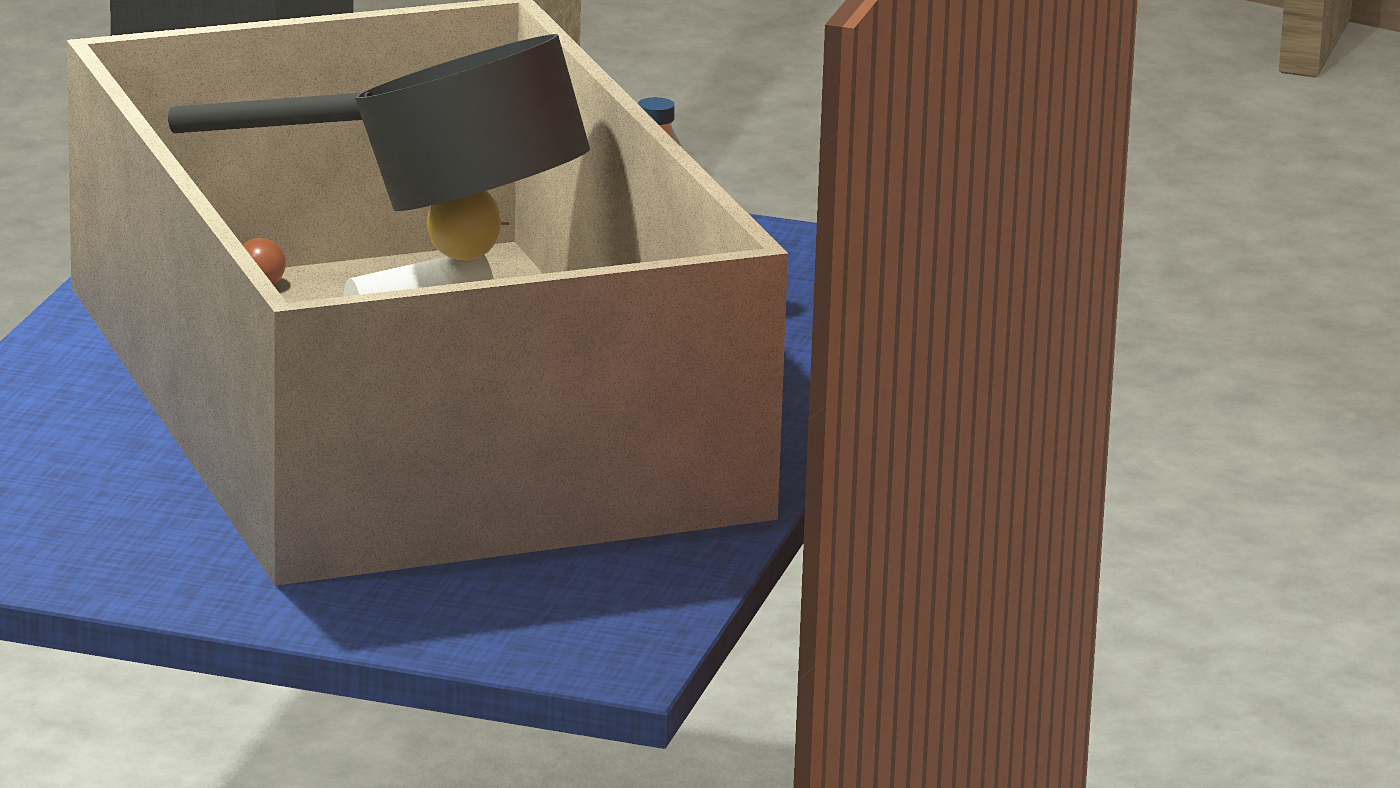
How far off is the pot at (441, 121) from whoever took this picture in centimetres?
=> 424 cm
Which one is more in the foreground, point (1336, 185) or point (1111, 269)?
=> Point (1111, 269)
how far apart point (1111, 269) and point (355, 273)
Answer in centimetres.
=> 64 cm
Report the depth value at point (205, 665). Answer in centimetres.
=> 393 cm
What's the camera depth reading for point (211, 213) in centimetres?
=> 409 cm
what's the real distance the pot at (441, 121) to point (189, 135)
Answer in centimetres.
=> 33 cm
